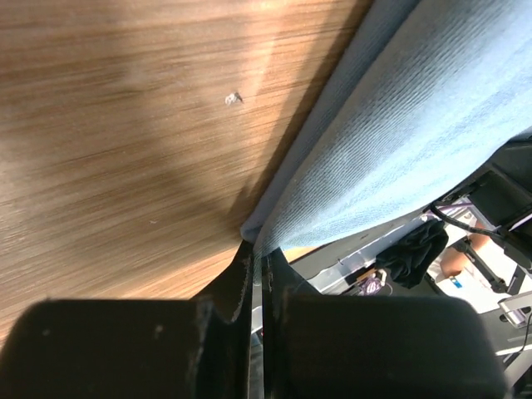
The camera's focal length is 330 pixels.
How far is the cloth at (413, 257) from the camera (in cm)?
74.6
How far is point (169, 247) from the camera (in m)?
0.110
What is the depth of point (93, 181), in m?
0.063
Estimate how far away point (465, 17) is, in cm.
6.5
